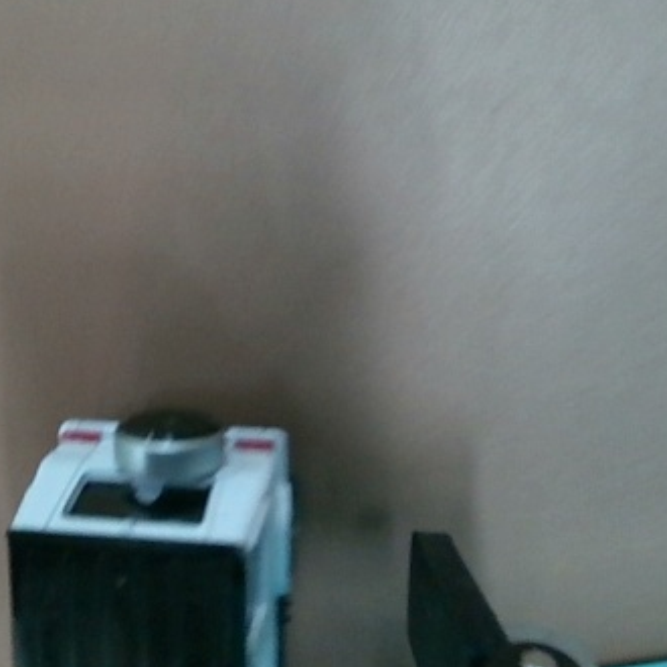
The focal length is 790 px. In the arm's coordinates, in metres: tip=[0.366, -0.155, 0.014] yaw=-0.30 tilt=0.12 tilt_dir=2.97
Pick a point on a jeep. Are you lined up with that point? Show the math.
Jeep: at (152, 585)
Spot straight below the gripper: (188, 550)
Error right in the image ≈ 0.002 m
Error up in the image ≈ 0.014 m, after correcting for the viewing angle (in raw pixels, the point is below the landing spot)
Image right, in the arm's axes = (cos(yaw), sin(yaw)) = (cos(-0.30), sin(-0.30)) = (0.955, -0.296)
Image up, in the arm's axes = (-sin(yaw), cos(yaw)) = (0.296, 0.955)
Move = error right · image right + error up · image up = 0.002 · (0.955, -0.296) + 0.014 · (0.296, 0.955) = (0.006, 0.013) m
New position = tip + move = (0.366, -0.155) + (0.006, 0.013) = (0.372, -0.142) m
Length of the move = √(0.006² + 0.013²) = 0.014 m
Lined up (within 0.02 m)? 0.014 < 0.02, so yes
